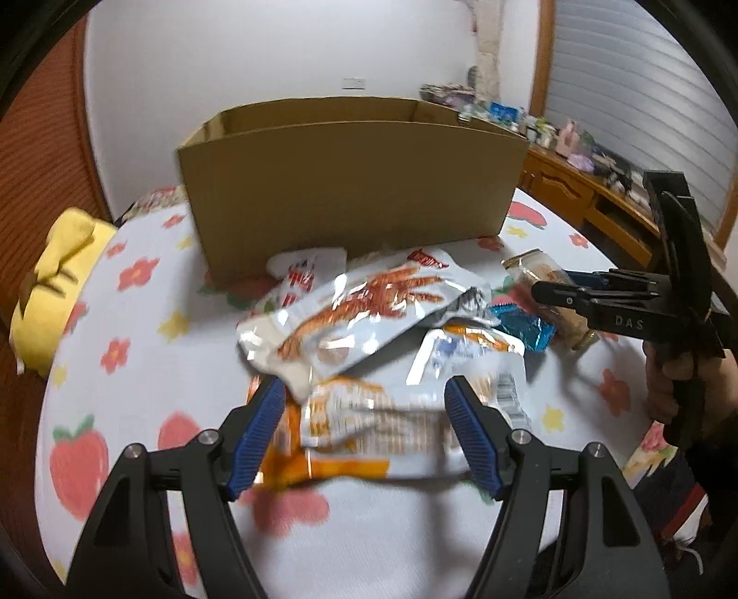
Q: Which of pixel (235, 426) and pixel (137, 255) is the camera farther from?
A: Pixel (137, 255), by depth.
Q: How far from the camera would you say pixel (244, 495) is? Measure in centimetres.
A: 11.3 centimeters or so.
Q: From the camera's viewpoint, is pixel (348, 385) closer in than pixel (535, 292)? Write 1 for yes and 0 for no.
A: 1
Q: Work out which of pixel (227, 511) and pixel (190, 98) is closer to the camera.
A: I'd say pixel (227, 511).
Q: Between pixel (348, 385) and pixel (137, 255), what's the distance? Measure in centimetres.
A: About 29.9 centimeters apart.
